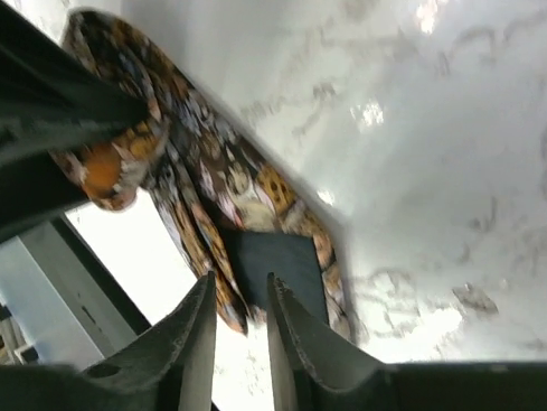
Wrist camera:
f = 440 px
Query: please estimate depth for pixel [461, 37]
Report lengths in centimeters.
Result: The depth is 11.2 centimeters.
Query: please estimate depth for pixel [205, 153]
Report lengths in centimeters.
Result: The depth is 19.5 centimeters.
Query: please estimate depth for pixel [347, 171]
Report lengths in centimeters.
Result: The depth is 15.1 centimeters.
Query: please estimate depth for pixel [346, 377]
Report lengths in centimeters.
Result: The depth is 6.8 centimeters.
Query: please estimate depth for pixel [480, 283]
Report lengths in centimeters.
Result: The depth is 13.3 centimeters.
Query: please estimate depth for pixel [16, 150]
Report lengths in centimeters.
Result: The depth is 13.6 centimeters.
